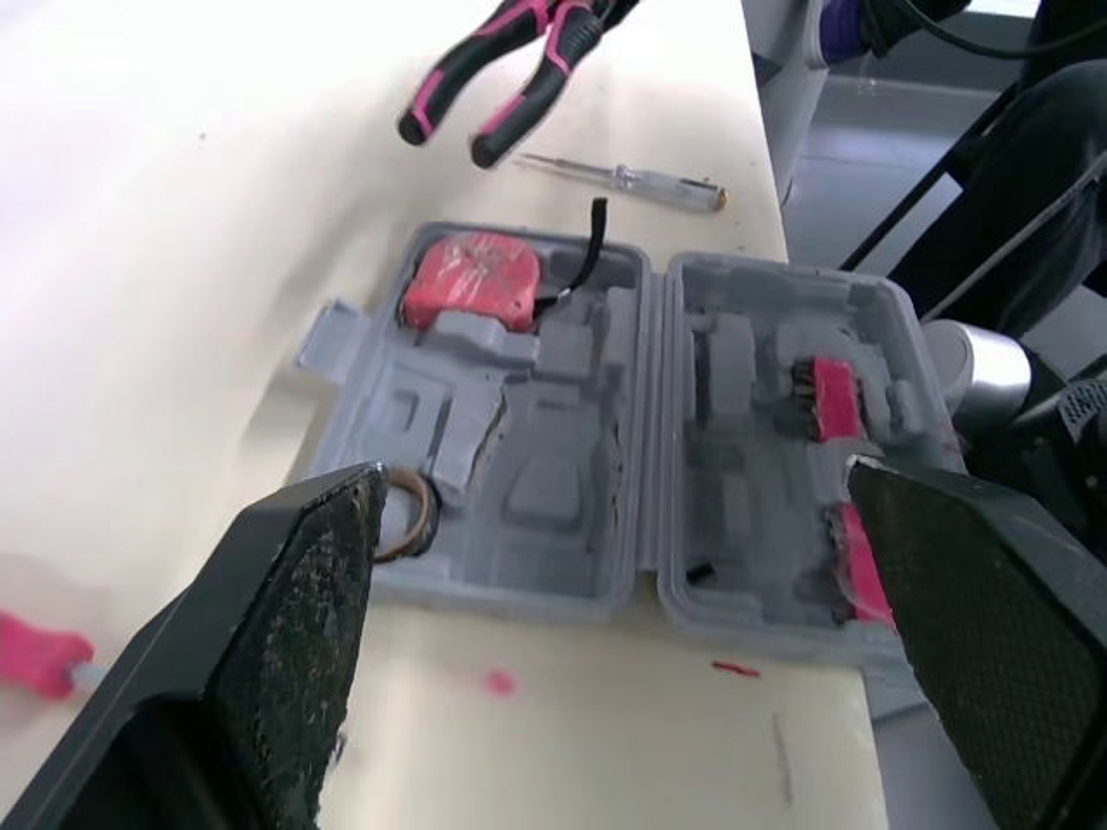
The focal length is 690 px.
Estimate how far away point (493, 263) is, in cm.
32.3
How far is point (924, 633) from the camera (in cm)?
8.5
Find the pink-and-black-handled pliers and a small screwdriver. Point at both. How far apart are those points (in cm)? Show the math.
Pink-and-black-handled pliers: pixel (578, 25), depth ≈ 32.0 cm
Small screwdriver: pixel (689, 194), depth ≈ 39.9 cm
Gap across the image ≈ 8.6 cm
Depth gap = 39.9 − 32.0 = 7.9 cm
Straight-line distance = √(gap across the image² + depth gap²) = √(8.6² + 7.9²) = 11.7 cm
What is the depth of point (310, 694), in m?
0.073
